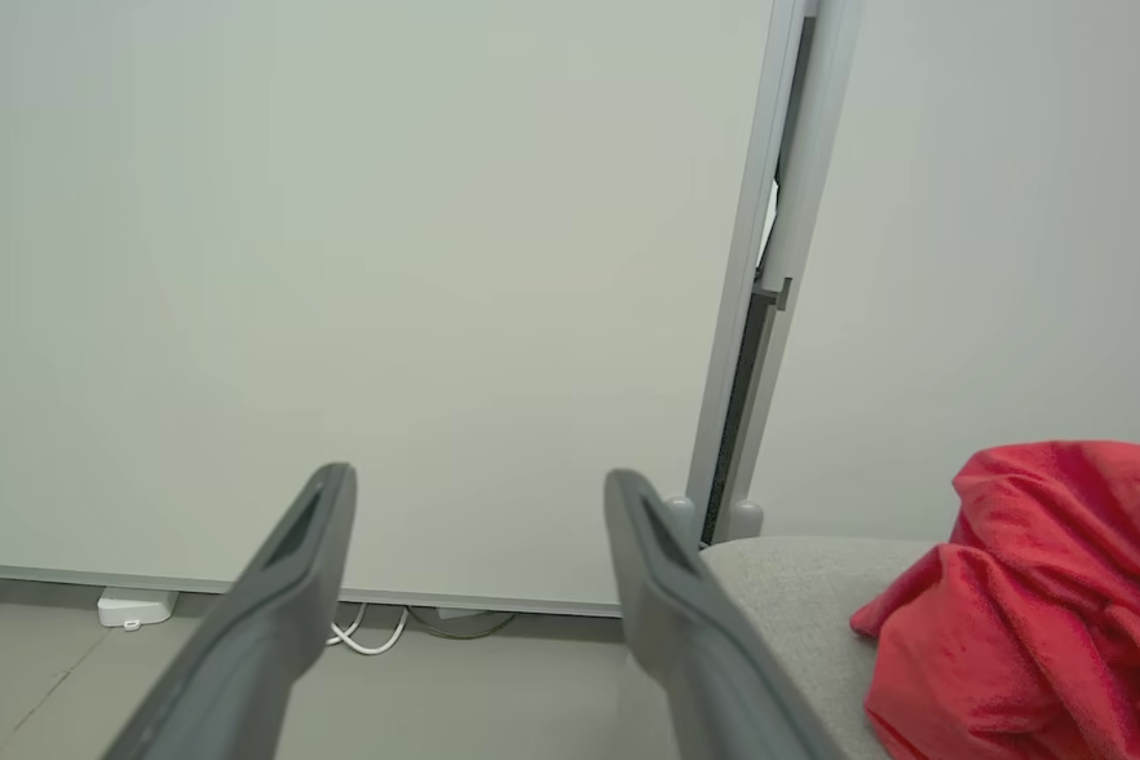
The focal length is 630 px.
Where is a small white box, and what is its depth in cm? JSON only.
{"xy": [131, 608], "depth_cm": 85.8}
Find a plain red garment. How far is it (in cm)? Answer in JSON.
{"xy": [1095, 675], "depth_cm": 21.6}
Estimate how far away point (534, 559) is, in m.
0.795
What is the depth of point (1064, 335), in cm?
63.9
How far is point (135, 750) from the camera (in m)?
0.060
